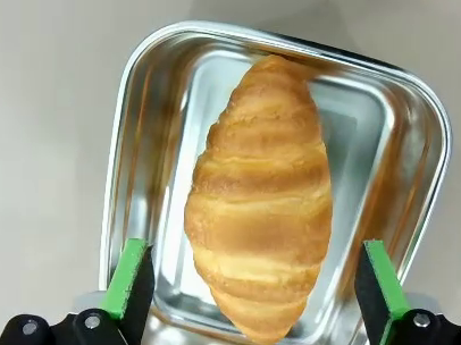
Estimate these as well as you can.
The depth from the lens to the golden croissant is 6.5 in.
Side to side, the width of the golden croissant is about 2.5 in.
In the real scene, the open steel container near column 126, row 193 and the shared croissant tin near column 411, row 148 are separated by 5.0 in, point to point.
